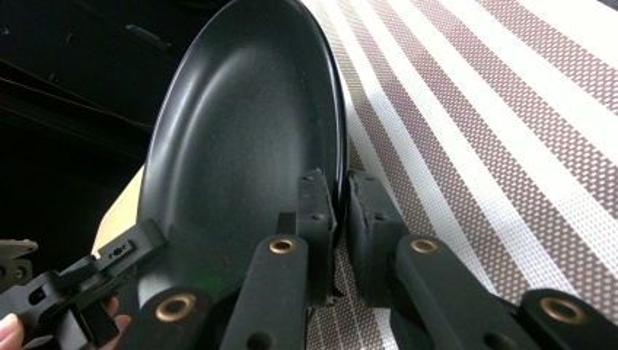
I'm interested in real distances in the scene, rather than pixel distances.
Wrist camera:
Based on this photo, what's the distance between pixel [242, 47] and pixel [315, 145]? I get 108 millimetres.
Based on this photo, what's the distance between pixel [22, 219] and pixel [334, 136]? I get 1677 millimetres.
Based on this photo, what's the distance between pixel [599, 236] and pixel [296, 254]? I get 109 millimetres.
What's the camera depth reading for pixel [289, 66]? Approximately 181 millimetres.
Of pixel [296, 254] and pixel [22, 219], which lies nearer to the camera? Pixel [296, 254], it seems.
What's the depth to pixel [315, 145]? About 154 millimetres.
Less than 45 millimetres from the camera: is that where pixel [599, 236] is? no
Depth check: is pixel [242, 47] in front of pixel [334, 136] from the camera's point of view? no
